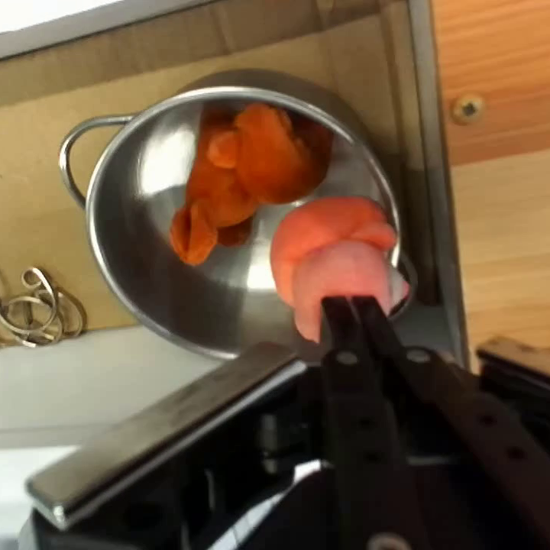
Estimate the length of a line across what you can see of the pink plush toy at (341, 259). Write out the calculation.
Actual size ≈ 4.3 cm
Endpoints: (277, 287), (396, 237)
Size in the image = √((396 − 277)² + (287 − 237)²) = 129 px
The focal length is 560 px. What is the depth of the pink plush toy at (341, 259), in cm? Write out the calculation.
Depth = focal length × actual size ÷ size in the image = 560 × 4.3 ÷ 129 = 18.7 cm
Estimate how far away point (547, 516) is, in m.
0.077
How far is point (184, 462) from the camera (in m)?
0.095
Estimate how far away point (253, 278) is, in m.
0.263
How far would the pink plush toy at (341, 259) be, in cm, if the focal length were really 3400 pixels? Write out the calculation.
Depth = focal length × actual size ÷ size in the image = 3400 × 4.3 ÷ 129 = 113.3 cm
